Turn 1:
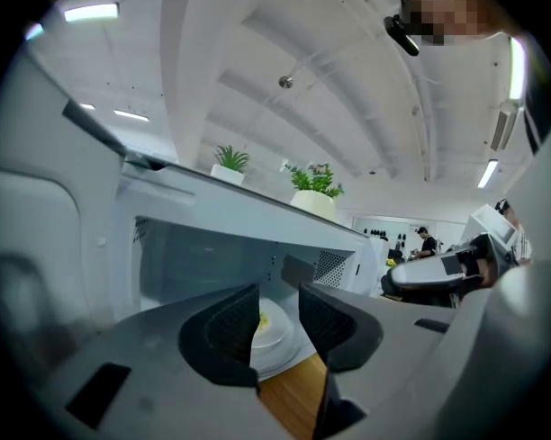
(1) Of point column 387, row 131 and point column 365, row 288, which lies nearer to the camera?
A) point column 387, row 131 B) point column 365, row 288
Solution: B) point column 365, row 288
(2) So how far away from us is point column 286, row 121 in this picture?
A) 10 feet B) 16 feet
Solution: A) 10 feet
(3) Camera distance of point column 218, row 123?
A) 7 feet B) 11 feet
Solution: B) 11 feet
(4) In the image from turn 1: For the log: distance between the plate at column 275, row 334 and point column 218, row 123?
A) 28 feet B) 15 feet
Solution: B) 15 feet
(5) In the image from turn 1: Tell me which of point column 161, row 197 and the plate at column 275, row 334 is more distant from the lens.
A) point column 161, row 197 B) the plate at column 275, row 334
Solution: B) the plate at column 275, row 334
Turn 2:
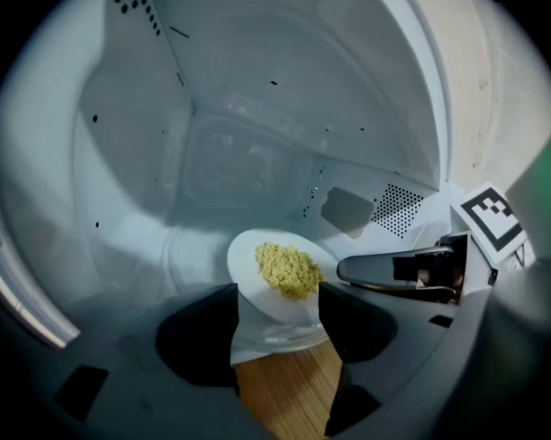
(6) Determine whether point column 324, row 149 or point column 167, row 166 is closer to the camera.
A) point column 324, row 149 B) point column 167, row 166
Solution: B) point column 167, row 166
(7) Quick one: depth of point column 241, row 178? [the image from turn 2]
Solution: 1 foot
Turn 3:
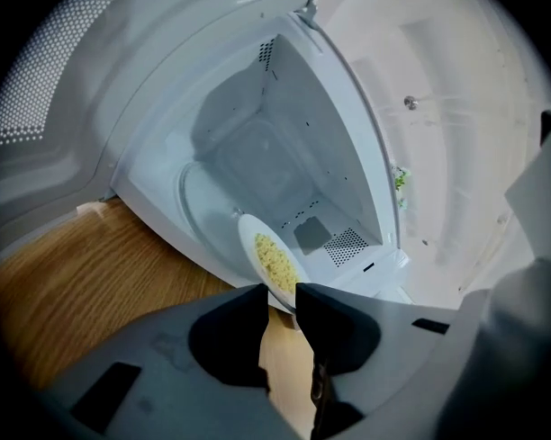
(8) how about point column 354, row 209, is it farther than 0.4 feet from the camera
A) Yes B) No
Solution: A) Yes
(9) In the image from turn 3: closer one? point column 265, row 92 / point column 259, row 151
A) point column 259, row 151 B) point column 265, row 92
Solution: B) point column 265, row 92
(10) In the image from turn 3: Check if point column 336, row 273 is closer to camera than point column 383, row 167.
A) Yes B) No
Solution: B) No
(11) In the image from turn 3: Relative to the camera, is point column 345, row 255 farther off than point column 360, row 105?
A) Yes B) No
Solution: A) Yes
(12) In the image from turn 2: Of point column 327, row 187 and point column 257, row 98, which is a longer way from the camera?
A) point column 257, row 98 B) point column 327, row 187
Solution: B) point column 327, row 187
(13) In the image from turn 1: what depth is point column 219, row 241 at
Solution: 1 foot
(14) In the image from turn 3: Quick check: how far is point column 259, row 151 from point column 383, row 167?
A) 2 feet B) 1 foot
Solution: B) 1 foot
